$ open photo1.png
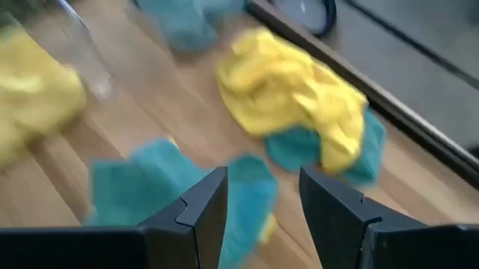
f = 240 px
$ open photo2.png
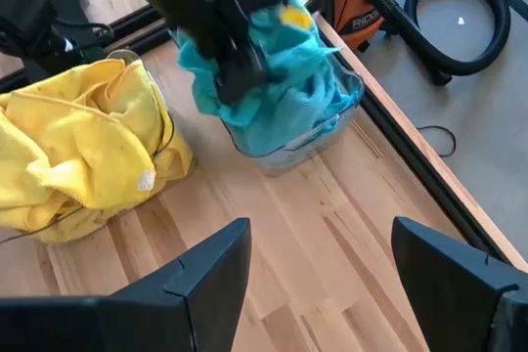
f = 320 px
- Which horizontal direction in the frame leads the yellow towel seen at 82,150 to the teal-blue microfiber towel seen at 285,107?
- Right
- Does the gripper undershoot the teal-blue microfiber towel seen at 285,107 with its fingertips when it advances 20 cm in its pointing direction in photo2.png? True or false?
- True
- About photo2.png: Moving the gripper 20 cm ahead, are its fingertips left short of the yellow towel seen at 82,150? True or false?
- True
